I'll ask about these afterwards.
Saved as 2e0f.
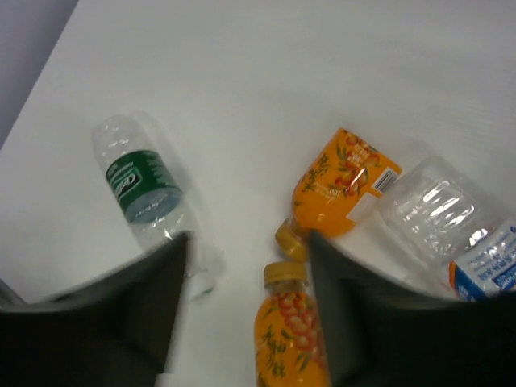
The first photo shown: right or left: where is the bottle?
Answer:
Right
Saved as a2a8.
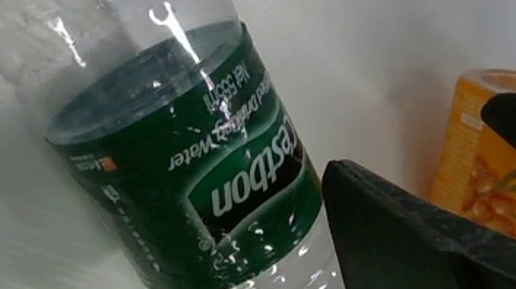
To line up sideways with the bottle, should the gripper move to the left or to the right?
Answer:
Left
